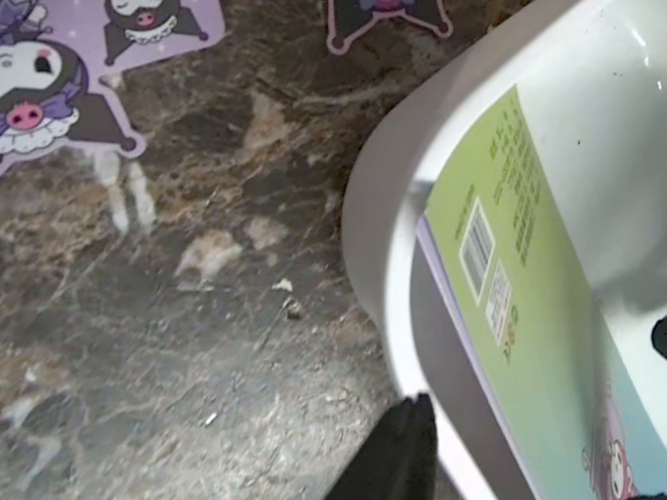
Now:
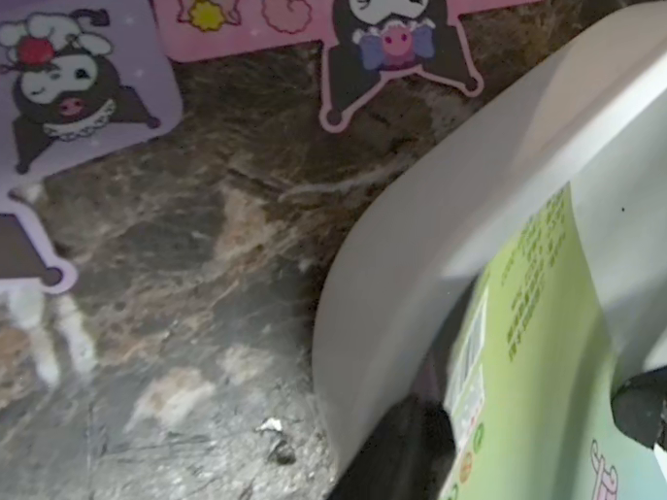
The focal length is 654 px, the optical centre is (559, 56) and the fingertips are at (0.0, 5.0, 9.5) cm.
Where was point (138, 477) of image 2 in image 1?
[183, 313]
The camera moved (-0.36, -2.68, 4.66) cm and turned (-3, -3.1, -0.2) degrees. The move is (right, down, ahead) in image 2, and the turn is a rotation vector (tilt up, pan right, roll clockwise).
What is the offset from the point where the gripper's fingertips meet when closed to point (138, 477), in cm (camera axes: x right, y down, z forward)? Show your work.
Same point in image 1: (183, 313)
Lens distortion: small
With the camera's turn undone = (183, 313) rotated by (3, 3.1, 0.2) degrees = (234, 266)
Parallax in y = 266 - 477 = -211 px
Pixels from centre = 266 - 56 = 210 px
Depth = (focal length × move down - pixels from centre × move ahead) / parallax = (654 × (-2.68) - 210 × 4.66) / (-211) = (-1752.72 - 978.6) / (-211) = -2731.32 / (-211) = 12.9 cm
Right of the camera ≈ -8.3 cm
Down from the camera ≈ 7.8 cm
From the fingertips = (right, down, depth) - fingertips = (-8.3, 7.8, 12.9) - (0.0, 5.0, 9.5) = (-8.3, 2.8, 3.4) cm
Would the fingertips close on that exact spot? no
